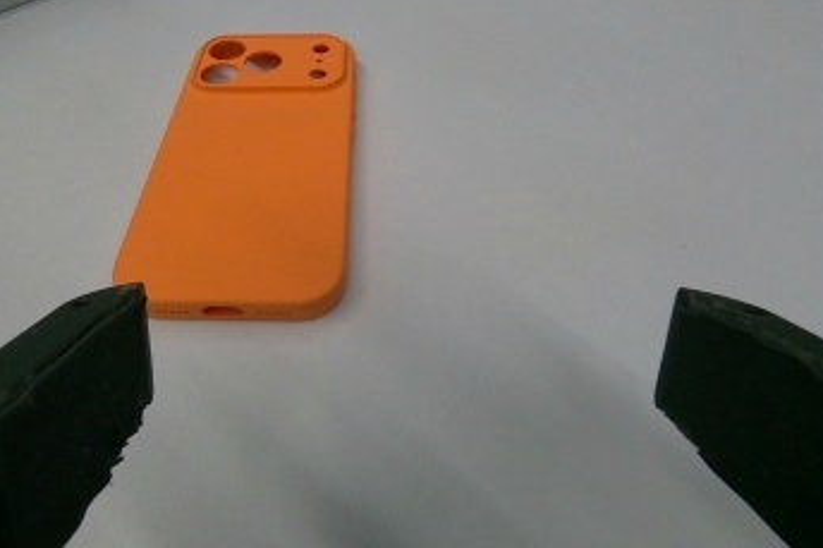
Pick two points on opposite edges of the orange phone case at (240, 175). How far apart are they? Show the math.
Actual size ≈ 7.4 cm
Endpoints: (152, 171), (350, 181)
Size in the image = √((350 - 152)² + (181 - 171)²) = 198 px
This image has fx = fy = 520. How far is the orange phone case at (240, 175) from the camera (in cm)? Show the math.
Distance from the camera = focal length · actual size / size in the image = 520 · 7.4 / 198 = 19.4 cm
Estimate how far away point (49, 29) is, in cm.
28.2
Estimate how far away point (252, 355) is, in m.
0.159
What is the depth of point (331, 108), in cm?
21.3
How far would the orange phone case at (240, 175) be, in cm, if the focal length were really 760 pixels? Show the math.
Distance from the camera = focal length · actual size / size in the image = 760 · 7.4 / 198 = 28.4 cm
